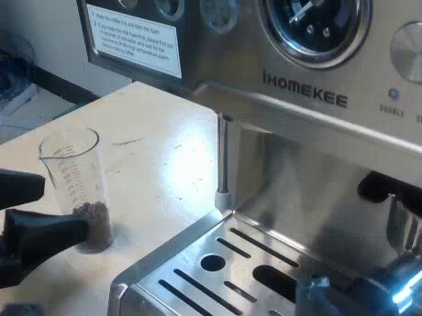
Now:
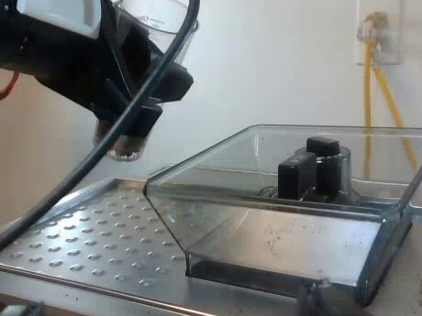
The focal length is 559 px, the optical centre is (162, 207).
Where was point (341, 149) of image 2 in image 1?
out of view
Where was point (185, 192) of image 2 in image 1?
out of view
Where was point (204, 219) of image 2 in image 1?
out of view
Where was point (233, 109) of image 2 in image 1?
out of view
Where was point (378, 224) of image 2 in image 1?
out of view
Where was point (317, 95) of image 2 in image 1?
out of view
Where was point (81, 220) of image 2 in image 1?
out of view
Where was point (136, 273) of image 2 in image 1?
out of view
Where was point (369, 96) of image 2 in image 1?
out of view
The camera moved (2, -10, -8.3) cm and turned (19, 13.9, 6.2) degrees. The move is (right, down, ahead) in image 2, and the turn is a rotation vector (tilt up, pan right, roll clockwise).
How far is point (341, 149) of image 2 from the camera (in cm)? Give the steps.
Match in image 1: out of view, so can't triangulate
Depth by eye ≈ 36.0 cm
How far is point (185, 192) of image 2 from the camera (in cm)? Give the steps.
Match in image 1: out of view, so can't triangulate
Depth by eye ≈ 29.9 cm
